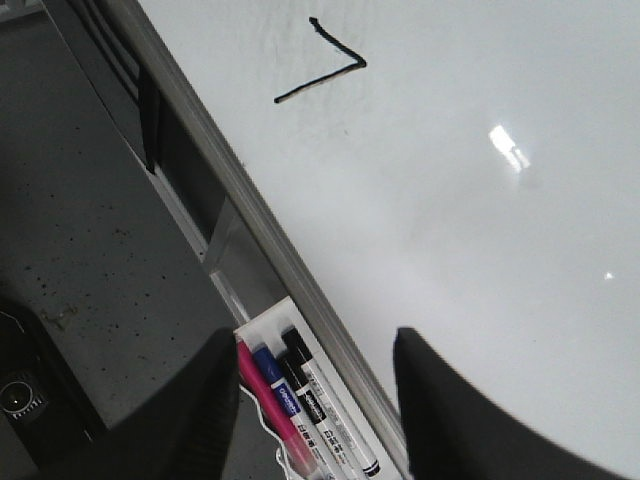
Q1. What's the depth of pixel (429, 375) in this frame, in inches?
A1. 3.5

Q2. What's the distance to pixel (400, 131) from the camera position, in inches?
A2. 10.2

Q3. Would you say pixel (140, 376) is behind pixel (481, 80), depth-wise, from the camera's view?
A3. Yes.

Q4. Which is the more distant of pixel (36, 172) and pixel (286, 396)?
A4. pixel (36, 172)

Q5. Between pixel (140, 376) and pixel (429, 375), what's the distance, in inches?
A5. 40.8

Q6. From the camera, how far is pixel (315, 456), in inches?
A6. 16.7

